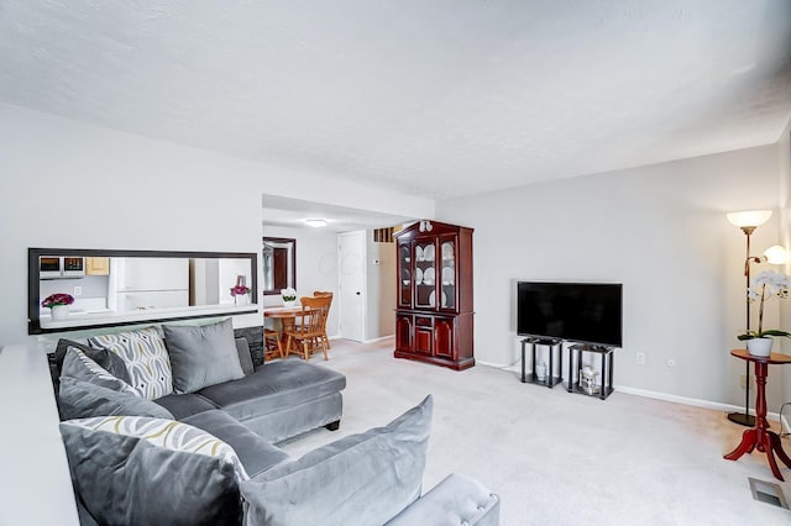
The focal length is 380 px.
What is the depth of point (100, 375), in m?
1.782
